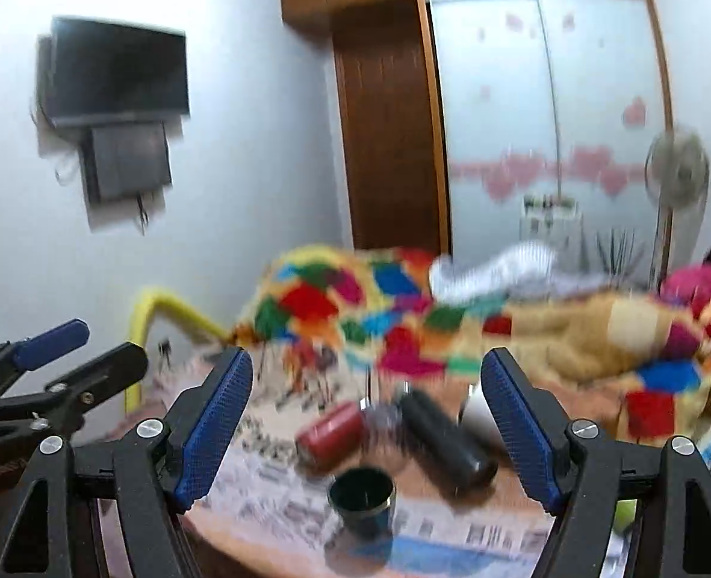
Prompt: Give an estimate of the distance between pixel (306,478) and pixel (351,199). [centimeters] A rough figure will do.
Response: 287 cm.

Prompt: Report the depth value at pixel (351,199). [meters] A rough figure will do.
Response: 3.16 m.

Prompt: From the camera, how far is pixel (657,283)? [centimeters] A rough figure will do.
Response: 161 cm.

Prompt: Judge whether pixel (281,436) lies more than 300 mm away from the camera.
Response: Yes.

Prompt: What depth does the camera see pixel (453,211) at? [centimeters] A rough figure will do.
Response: 227 cm.

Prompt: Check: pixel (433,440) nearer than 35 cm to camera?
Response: No.

